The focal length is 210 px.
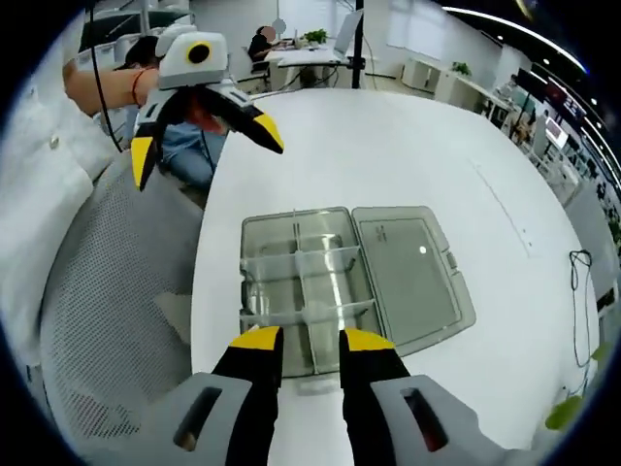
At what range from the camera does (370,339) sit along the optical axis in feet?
0.299

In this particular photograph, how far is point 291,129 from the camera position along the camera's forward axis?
1.335ft

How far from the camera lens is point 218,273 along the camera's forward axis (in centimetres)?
22.7

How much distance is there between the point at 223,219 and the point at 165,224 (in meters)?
0.085

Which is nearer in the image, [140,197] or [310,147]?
[140,197]

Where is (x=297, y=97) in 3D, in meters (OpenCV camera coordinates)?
(-0.043, -0.442, 0.538)

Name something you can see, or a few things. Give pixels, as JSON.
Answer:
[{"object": "mesh chair", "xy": [116, 290]}]

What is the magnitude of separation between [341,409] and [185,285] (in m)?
0.234

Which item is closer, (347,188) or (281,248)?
(281,248)

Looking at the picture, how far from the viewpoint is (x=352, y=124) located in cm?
42.1

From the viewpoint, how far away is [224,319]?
0.196 meters

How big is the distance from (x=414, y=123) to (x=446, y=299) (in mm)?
485

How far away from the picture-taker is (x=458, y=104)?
2.306 meters

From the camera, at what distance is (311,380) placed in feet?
0.536

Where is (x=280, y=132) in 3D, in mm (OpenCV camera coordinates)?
(-65, -228, 401)

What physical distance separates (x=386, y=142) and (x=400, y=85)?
439.3cm

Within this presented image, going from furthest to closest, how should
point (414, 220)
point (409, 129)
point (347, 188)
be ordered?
point (409, 129) → point (347, 188) → point (414, 220)

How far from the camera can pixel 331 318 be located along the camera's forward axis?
0.643 ft
